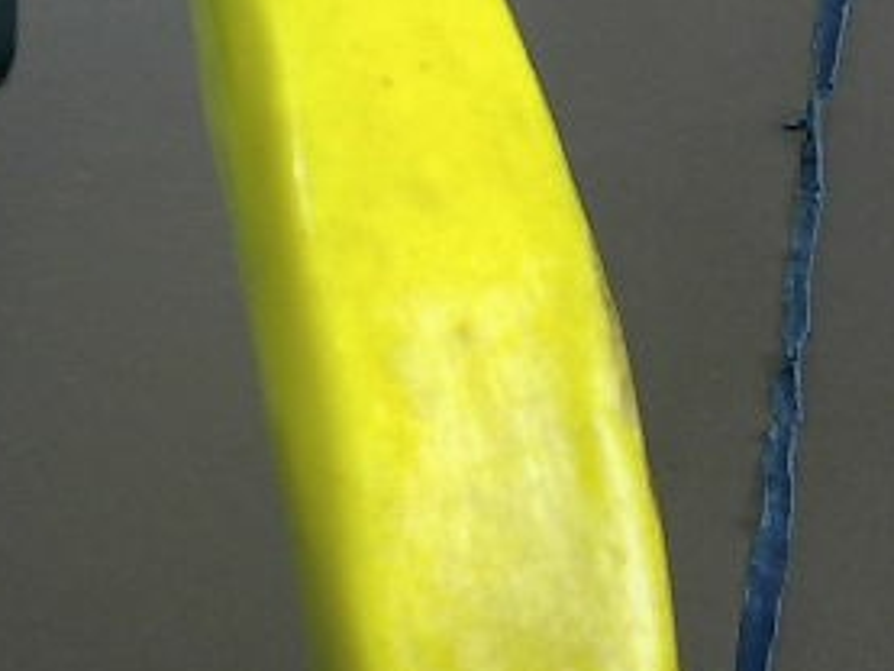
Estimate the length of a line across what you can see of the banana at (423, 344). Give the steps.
Physical size ~ 3.4 cm
Edge pixels: (262, 373), (612, 312)
Size in pixels = sqrt((612 - 262)**2 + (373 - 312)**2) = 355 px
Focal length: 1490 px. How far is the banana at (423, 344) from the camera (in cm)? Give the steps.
Depth = focal length * physical size / size in pixels = 1490 * 3.4 / 355 = 14.3 cm
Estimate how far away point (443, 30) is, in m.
0.151
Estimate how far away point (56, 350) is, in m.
0.515
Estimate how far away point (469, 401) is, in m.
0.134
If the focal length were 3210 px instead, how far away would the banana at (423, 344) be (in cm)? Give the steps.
Depth = focal length * physical size / size in pixels = 3210 * 3.4 / 355 = 30.7 cm
